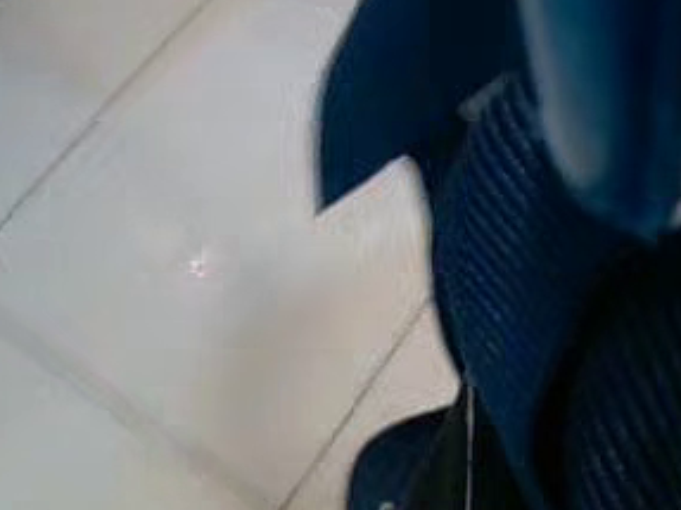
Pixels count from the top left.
distance from camera to the spot at (x=138, y=468)? Answer in a sentence.
The picture puts the spot at (x=138, y=468) at a depth of 894 mm.
Quick check: how far is the spot at (x=153, y=399) from the spot at (x=148, y=456)? Answer in a sentence.
The Euclidean distance from the spot at (x=153, y=399) to the spot at (x=148, y=456) measures 54 mm.
What's the depth to the spot at (x=110, y=357)? Answer in a sentence.
The spot at (x=110, y=357) lies at roughly 963 mm from the camera.
From this vantage point, how far off is the spot at (x=60, y=333)? Answer in a sentence.
Looking through the camera, the spot at (x=60, y=333) is about 997 mm away.
Checking: how far is the spot at (x=191, y=499) from my camera right now? Answer in a sentence.
In this image, the depth of the spot at (x=191, y=499) is roughly 867 mm.
How far into the scene is the spot at (x=153, y=399), counting from the camera? Answer in a sentence.
Relative to the camera, the spot at (x=153, y=399) sits at a depth of 924 mm.
Estimate how far from the lens the spot at (x=100, y=380) is. Answer in a sentence.
The estimated depth of the spot at (x=100, y=380) from the camera is 952 mm.
How far is the spot at (x=60, y=333) located from the spot at (x=110, y=357)? Answer in a sentence.
The vector from the spot at (x=60, y=333) to the spot at (x=110, y=357) has a length of 67 mm.
